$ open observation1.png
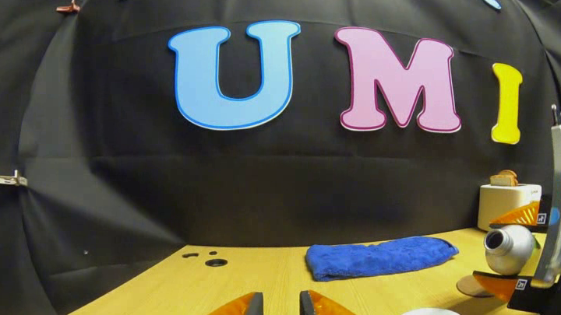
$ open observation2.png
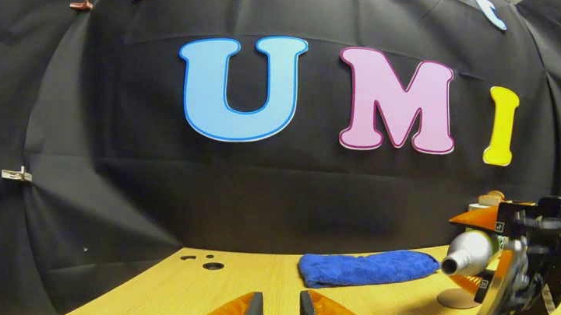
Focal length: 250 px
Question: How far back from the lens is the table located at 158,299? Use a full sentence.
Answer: The z-distance from the camera to the table located at 158,299 is 343 millimeters.

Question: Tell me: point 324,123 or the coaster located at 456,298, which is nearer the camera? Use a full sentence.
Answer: Of the two, point 324,123 and the coaster located at 456,298, the one nearest the camera is the coaster located at 456,298.

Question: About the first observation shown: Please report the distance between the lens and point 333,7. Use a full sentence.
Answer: Point 333,7 appears at a camera distance of 583 millimeters.

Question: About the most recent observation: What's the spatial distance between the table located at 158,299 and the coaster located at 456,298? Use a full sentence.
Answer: In the real scene, the table located at 158,299 and the coaster located at 456,298 are separated by 561 millimeters, point to point.

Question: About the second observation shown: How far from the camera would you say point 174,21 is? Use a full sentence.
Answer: The camera sees point 174,21 at a depth of 592 millimeters.

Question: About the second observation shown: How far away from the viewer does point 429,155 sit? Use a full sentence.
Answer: The distance between the lens and point 429,155 is 655 millimeters.

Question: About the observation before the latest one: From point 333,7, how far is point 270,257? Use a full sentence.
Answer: The actual distance between point 333,7 and point 270,257 is close to 795 millimeters.

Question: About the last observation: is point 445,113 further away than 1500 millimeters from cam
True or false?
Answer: False

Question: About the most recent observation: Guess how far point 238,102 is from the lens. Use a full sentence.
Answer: The estimated depth of point 238,102 from the camera is 618 millimeters.

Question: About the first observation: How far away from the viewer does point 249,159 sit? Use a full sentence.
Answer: Point 249,159 appears at a camera distance of 618 millimeters.

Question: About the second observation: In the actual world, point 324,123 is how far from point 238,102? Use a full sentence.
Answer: The Euclidean distance from point 324,123 to point 238,102 measures 228 millimeters.

